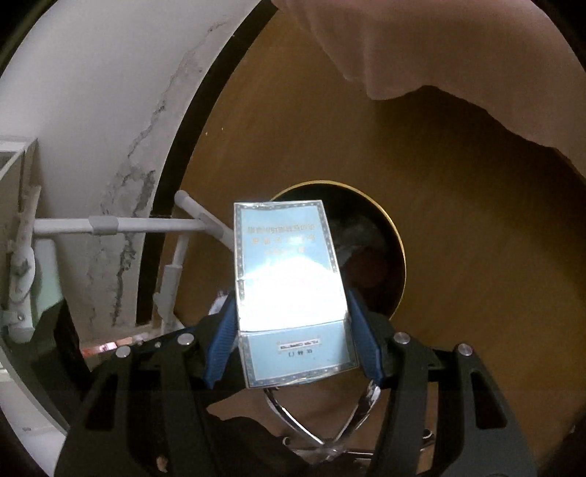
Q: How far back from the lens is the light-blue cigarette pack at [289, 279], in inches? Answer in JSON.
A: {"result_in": 4.6}
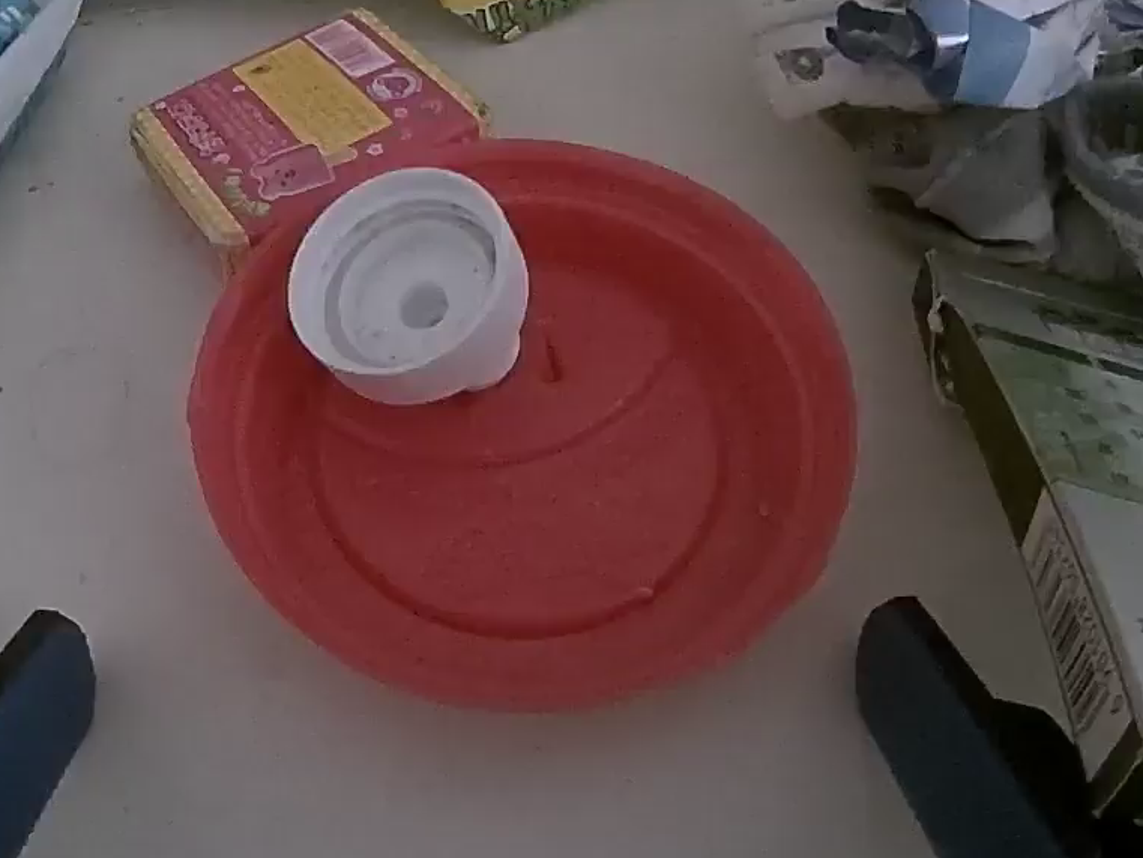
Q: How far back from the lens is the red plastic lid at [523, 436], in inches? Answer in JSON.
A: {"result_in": 5.2}
